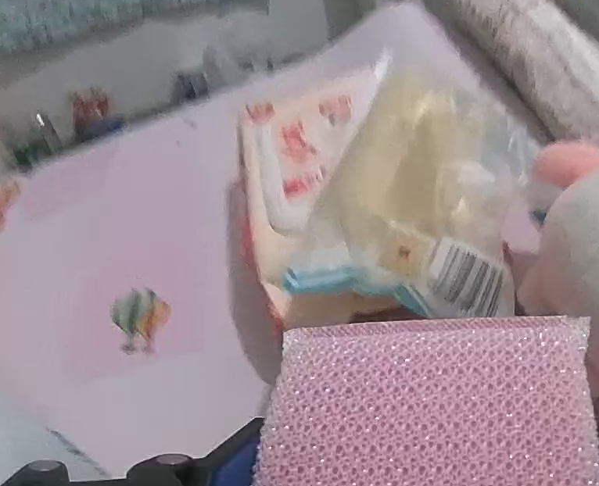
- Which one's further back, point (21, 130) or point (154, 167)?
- It's point (21, 130).
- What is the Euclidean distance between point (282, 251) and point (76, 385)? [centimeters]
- Best guess: 13.9 cm.
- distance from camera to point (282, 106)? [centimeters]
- Its depth is about 33.0 cm.
